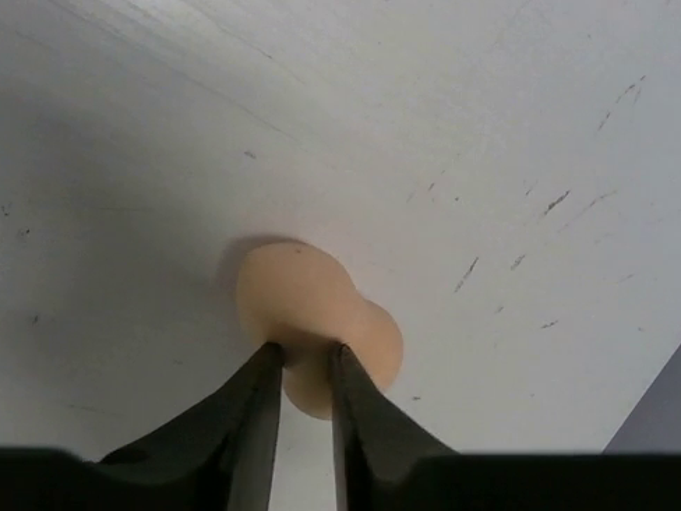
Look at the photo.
Question: How much extra depth does point 268,272 have over the table located at 91,120? Roughly is fine.
Answer: 24 mm

Question: How much extra depth does point 535,330 have over point 270,88? Roughly is fine.
Answer: 98 mm

Question: How much extra depth does point 582,4 have over point 36,32? Roughly is fine.
Answer: 64 mm

Question: How much extra depth does point 526,63 have over point 197,448? Roughly is fine.
Answer: 100 mm

